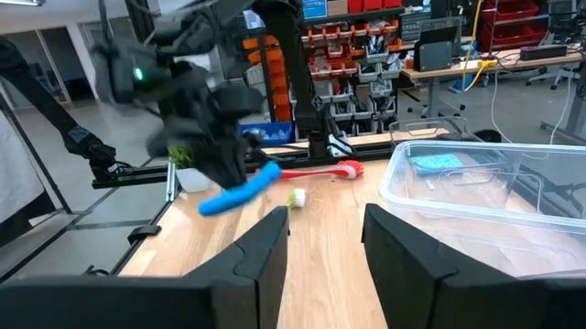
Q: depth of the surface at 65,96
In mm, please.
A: 4963 mm
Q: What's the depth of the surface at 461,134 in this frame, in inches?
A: 29.8 in
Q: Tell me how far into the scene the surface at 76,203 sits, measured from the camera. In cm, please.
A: 264.5 cm
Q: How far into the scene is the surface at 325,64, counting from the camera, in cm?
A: 227.7 cm
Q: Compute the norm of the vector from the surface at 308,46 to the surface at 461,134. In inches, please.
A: 68.0 in
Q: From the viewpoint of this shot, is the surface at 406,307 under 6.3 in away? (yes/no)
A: yes
